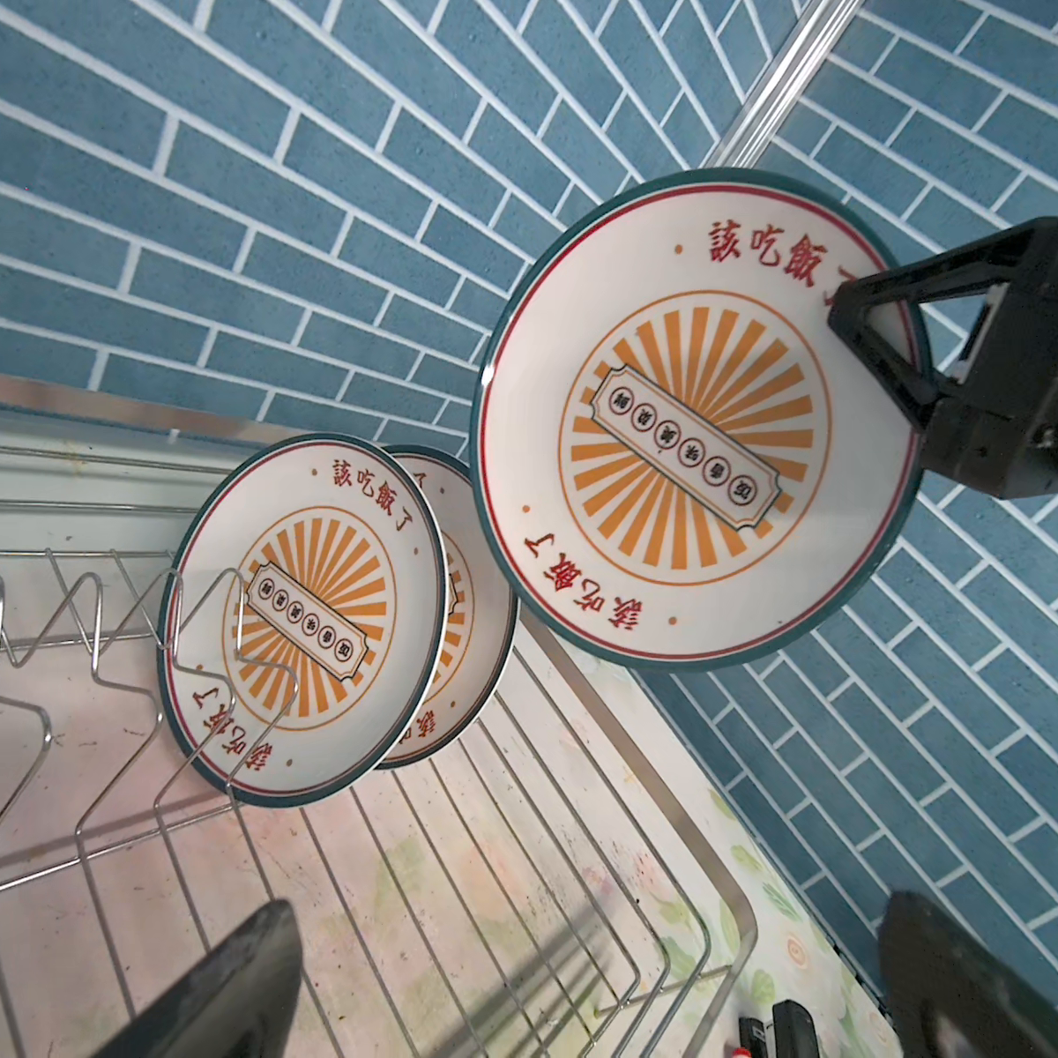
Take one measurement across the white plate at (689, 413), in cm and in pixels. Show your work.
Actual size ~ 19.9 cm
Edge pixels: (656, 181), (724, 662)
Apparent size = sqrt((724 - 656)**2 + (662 - 181)**2) = 486 px
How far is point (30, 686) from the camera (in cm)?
30.2
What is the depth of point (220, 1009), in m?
0.070
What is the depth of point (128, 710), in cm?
32.4
